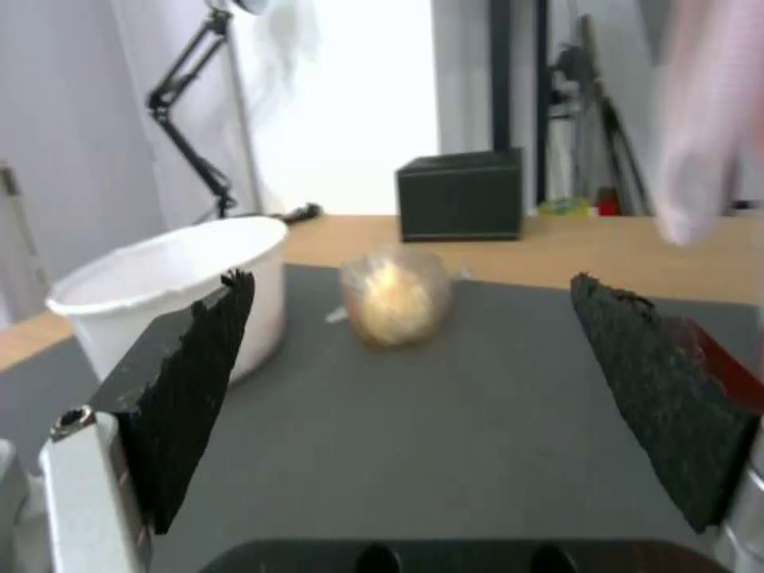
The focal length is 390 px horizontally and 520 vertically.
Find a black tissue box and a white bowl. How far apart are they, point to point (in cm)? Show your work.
Black tissue box: pixel (462, 196), depth ~ 62.1 cm
White bowl: pixel (139, 267), depth ~ 48.6 cm
Gap in the image plane ~ 44.2 cm
Depth gap = 62.1 - 48.6 = 13.5 cm
Distance = sqrt(gap in the image plane**2 + depth gap**2) = sqrt(44.2**2 + 13.5**2) = 46.2 cm
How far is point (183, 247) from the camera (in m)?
0.52
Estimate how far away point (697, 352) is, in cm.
8.4
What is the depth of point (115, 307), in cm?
31.2
